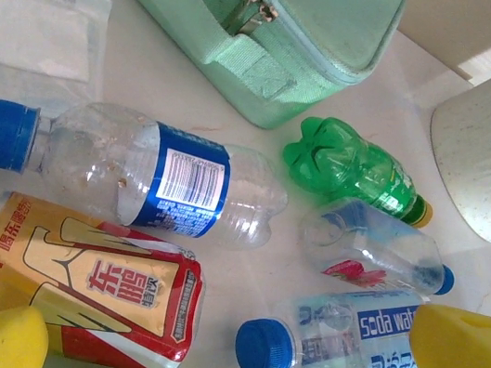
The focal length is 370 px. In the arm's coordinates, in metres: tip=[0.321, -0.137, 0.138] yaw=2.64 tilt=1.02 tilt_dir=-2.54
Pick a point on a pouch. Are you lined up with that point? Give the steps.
Pouch: at (295, 22)
Where the gripper would land if lowered vertically: (129, 334)
Offset right in the image ≈ 0.073 m
Offset up in the image ≈ 0.177 m
Image right, in the arm's axes = (cos(yaw), sin(yaw)) = (cos(2.64), sin(2.64)) = (-0.877, 0.481)
Image up, in the arm's axes = (-sin(yaw), cos(yaw)) = (-0.481, -0.877)
Move = offset right · image right + offset up · image up = 0.073 · (-0.877, 0.481) + 0.177 · (-0.481, -0.877) = (-0.149, -0.120) m
New position = tip + move = (0.321, -0.137) + (-0.149, -0.120) = (0.172, -0.257) m
Length of the move = √((-0.149)² + (-0.120)²) = 0.191 m
Lined up (within 0.02 m)? 0.191 ≥ 0.02, so no
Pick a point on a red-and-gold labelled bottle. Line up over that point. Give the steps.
Red-and-gold labelled bottle: at (92, 292)
Where the gripper would land if lowered vertically: (129, 334)
Offset right in the image ≈ -0.017 m
Offset up in the image ≈ 0.014 m
Image right, in the arm's axes = (cos(yaw), sin(yaw)) = (cos(2.64), sin(2.64)) = (-0.877, 0.481)
Image up, in the arm's axes = (-sin(yaw), cos(yaw)) = (-0.481, -0.877)
Move = offset right · image right + offset up · image up = -0.017 · (-0.877, 0.481) + 0.014 · (-0.481, -0.877) = (0.008, -0.020) m
New position = tip + move = (0.321, -0.137) + (0.008, -0.020) = (0.329, -0.157) m
Length of the move = √(0.008² + (-0.020)²) = 0.022 m
Lined up already (within 0.02 m)? 0.022 ≥ 0.02, so no
